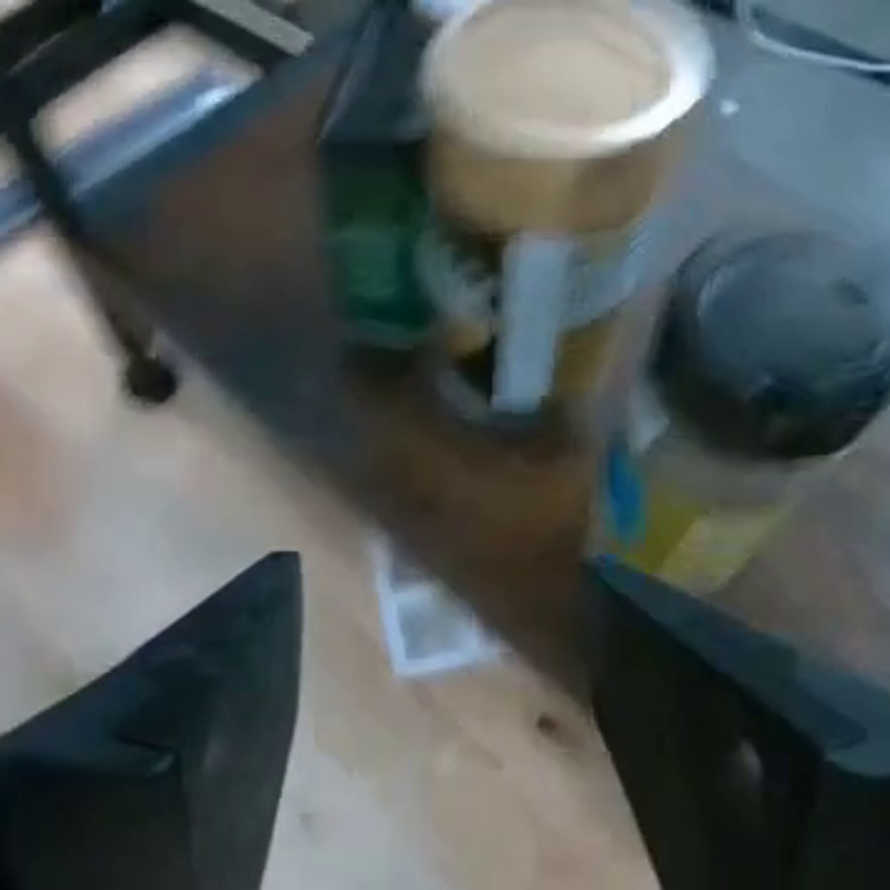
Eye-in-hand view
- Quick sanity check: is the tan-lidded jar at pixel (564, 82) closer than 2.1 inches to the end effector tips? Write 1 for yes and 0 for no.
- 0
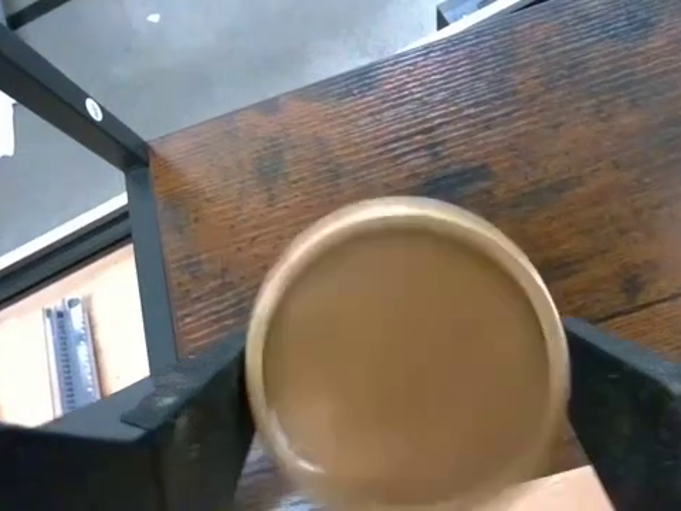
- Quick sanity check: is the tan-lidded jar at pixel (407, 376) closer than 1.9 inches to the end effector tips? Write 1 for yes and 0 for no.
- 1
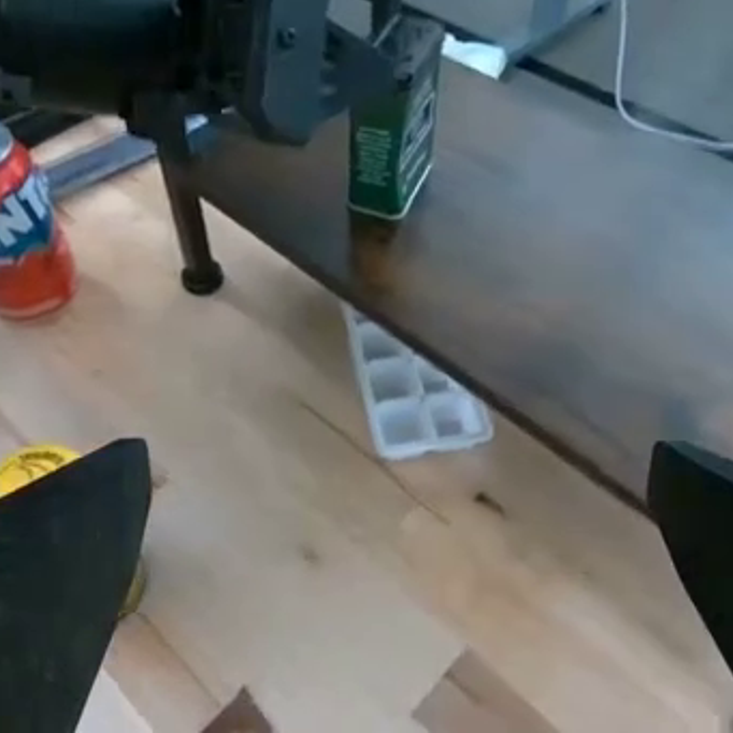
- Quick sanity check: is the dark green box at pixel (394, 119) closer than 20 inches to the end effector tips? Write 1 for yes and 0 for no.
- 1
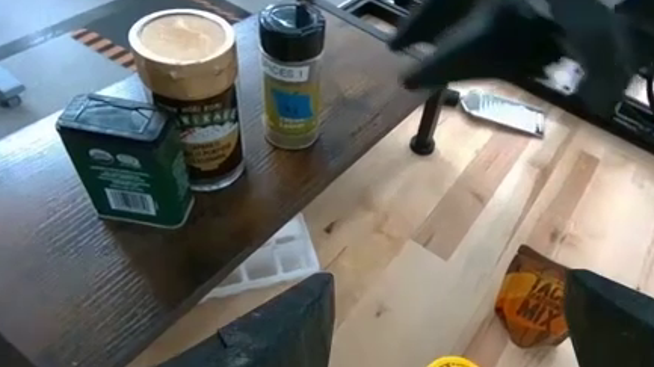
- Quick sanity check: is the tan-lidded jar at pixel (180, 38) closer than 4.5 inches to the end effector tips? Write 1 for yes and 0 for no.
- 0
